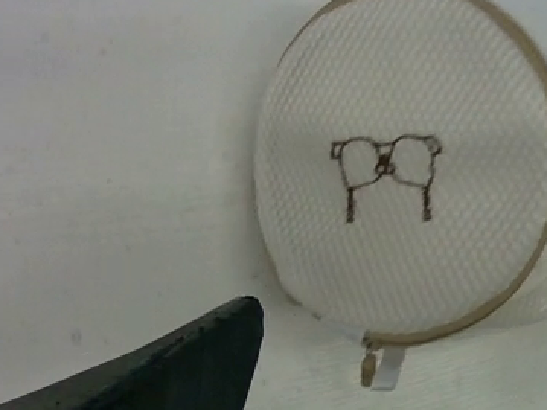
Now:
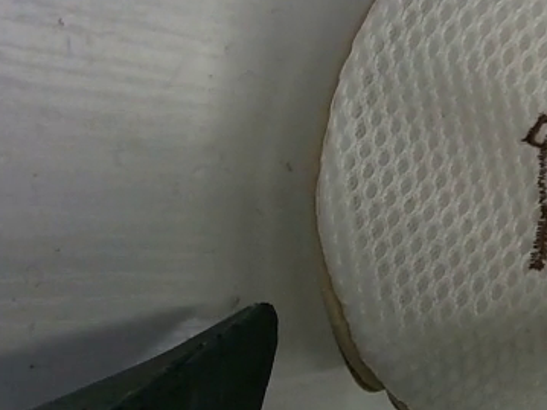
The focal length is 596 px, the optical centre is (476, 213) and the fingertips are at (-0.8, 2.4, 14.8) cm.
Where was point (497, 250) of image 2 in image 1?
[331, 217]
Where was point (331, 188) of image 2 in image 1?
[260, 207]
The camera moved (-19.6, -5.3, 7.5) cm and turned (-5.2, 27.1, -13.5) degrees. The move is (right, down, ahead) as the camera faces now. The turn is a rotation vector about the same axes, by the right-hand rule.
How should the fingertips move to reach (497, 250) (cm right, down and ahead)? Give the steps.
Same point in image 1: (331, 217)
Lens distortion: small
With the camera's turn undone = (331, 217) rotated by (5.2, -27.1, 13.5) degrees = (-26, 72)
Disparity in x = -26 - 497 = -523 px
Pixels from centre = -26 - 476 = -502 px
Depth = (focal length * move right - pixels from centre * move ahead) / disparity = (596 * (-19.6) - (-502) * 7.5) / (-523) = (-11681.6 - (-3765)) / (-523) = -7916.6 / (-523) = 15.1 cm
Right of the camera = (x - centre x) * depth / focal length = (497 - 476) * 15.1 / 596 = 0.5 cm
Down from the camera = (y - centre y) * depth / focal length = (250 - 213) * 15.1 / 596 = 0.9 cm
Offset = (right, down, depth) - fingertips = (0.5, 0.9, 15.1) - (-0.8, 2.4, 14.8) = (1.3, -1.5, 0.3) cm
If I closed now, would that point be between the fingertips? maybe
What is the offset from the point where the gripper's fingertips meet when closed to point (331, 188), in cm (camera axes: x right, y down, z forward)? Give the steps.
Same point in image 1: (260, 207)
Lens distortion: small
With the camera's turn undone = (260, 207) rotated by (5.2, -27.1, 13.5) degrees = (-146, 27)
Disparity in x = -146 - 331 = -477 px
Pixels from centre = -146 - 476 = -622 px
Depth = (focal length * move right - pixels from centre * move ahead) / disparity = (596 * (-19.6) - (-622) * 7.5) / (-477) = (-11681.6 - (-4665)) / (-477) = -7016.6 / (-477) = 14.7 cm
Right of the camera = (x - centre x) * depth / focal length = (331 - 476) * 14.7 / 596 = -3.6 cm
Down from the camera = (y - centre y) * depth / focal length = (188 - 213) * 14.7 / 596 = -0.6 cm
Offset = (right, down, depth) - fingertips = (-3.6, -0.6, 14.7) - (-0.8, 2.4, 14.8) = (-2.8, -3.0, -0.1) cm
If I closed now, would that point be between the fingertips? no
